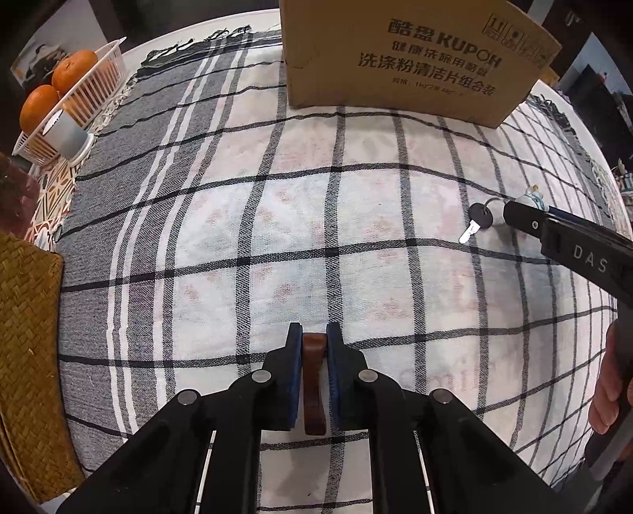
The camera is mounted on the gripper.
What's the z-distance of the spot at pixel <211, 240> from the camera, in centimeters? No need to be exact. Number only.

14

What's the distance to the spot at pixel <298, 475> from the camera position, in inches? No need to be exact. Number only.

4

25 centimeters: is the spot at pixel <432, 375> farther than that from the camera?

no

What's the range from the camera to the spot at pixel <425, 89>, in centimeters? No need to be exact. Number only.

15

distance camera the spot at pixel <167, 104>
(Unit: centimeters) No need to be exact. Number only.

18

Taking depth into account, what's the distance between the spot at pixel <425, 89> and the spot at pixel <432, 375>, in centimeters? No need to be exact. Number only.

22

